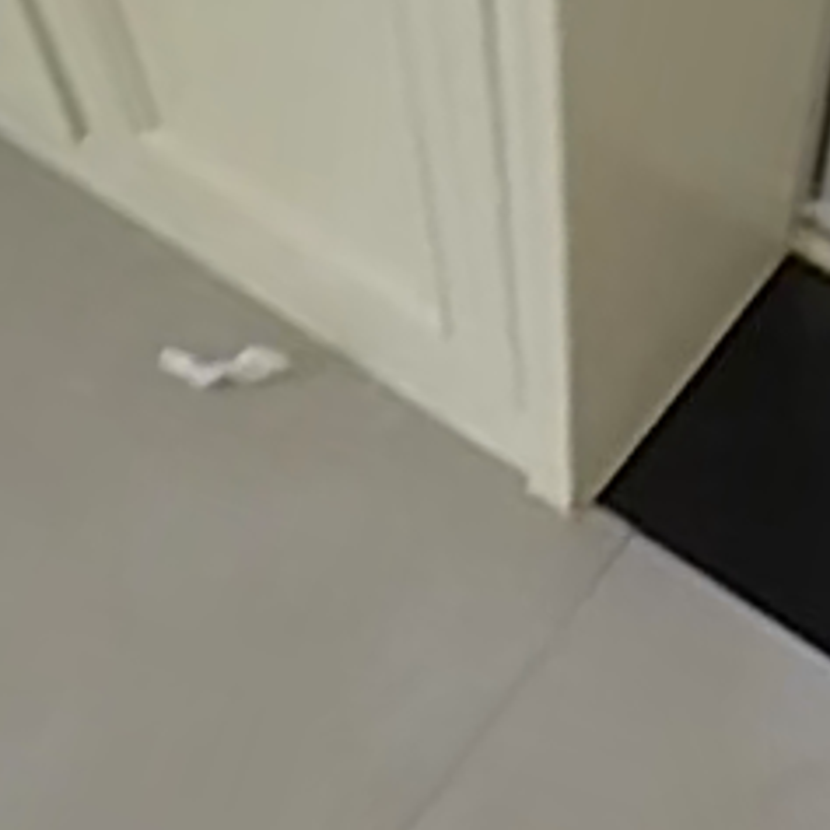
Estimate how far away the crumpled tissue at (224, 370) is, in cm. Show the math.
Edge pixels: (160, 367), (291, 365)
Real size ≈ 9.3 cm
Size in the image = sqrt((291 - 160)^2 + (367 - 365)^2) = 131 px
Focal length ≈ 2010 px
Depth = focal length * real size / size in the image = 2010 * 9.3 / 131 = 142.7 cm
